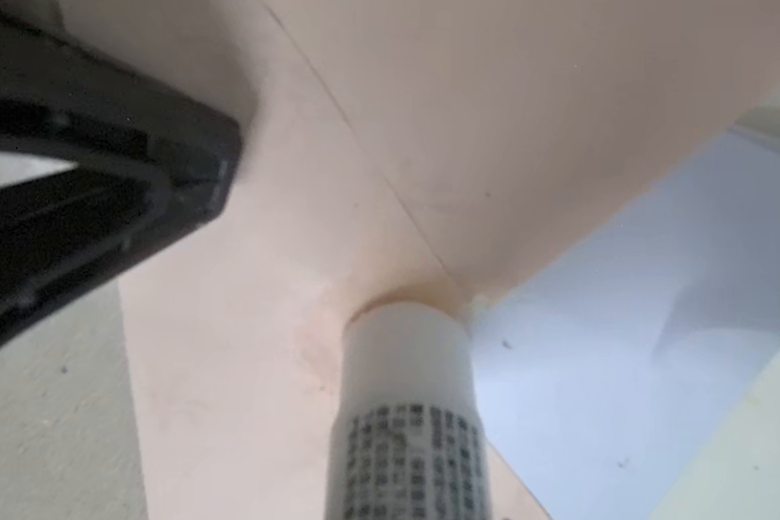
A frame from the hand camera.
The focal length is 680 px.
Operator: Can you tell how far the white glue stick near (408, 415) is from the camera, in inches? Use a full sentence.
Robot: The distance from the camera to the white glue stick near (408, 415) is 3.9 in.
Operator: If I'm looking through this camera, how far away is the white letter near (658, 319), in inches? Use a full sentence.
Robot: The white letter near (658, 319) is at a depth of 4.8 in.
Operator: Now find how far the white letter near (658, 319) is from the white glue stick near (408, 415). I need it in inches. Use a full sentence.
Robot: Measured point to point, the white glue stick near (408, 415) and the white letter near (658, 319) are 2.0 in apart.
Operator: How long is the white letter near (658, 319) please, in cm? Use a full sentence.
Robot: Based on the photo, the length of the white letter near (658, 319) is estimated at 7.6 cm.
